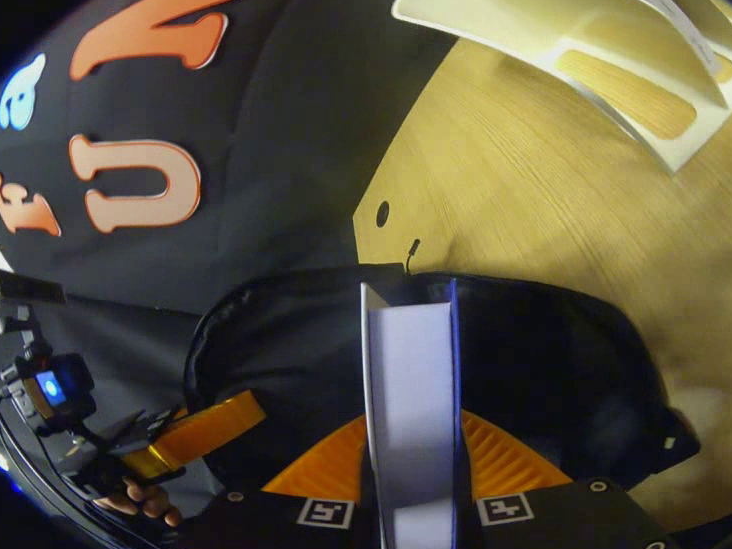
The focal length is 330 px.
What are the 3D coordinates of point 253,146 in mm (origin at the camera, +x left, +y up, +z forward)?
(213, 266, 524)

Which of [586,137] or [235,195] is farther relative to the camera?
[235,195]

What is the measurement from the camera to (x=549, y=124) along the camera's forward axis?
254 millimetres

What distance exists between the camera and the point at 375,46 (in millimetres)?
400

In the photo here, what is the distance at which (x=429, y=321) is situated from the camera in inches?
4.68

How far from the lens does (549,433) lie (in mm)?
189

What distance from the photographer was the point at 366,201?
2.362ft

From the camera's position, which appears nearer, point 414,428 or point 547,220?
point 414,428

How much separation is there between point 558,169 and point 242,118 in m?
0.490

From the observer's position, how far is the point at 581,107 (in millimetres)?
213

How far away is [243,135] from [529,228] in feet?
1.622

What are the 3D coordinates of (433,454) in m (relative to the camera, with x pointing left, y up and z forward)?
(-0.023, -0.077, 0.101)

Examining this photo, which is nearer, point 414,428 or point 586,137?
point 414,428

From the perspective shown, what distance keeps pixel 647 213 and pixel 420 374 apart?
212 mm

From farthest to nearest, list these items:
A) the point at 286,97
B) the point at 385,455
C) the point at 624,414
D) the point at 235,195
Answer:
the point at 235,195, the point at 286,97, the point at 624,414, the point at 385,455

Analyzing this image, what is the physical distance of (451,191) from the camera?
16.33 inches

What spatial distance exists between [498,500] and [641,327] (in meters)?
0.195

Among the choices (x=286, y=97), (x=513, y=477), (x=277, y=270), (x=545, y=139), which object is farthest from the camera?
(x=277, y=270)

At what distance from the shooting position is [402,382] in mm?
115

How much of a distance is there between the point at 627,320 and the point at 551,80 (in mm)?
291

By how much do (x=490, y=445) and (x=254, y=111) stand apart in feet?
1.906

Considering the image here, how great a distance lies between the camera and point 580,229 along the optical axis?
0.225m

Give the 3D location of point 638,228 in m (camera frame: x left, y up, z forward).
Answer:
(-0.199, 0.042, 0.171)
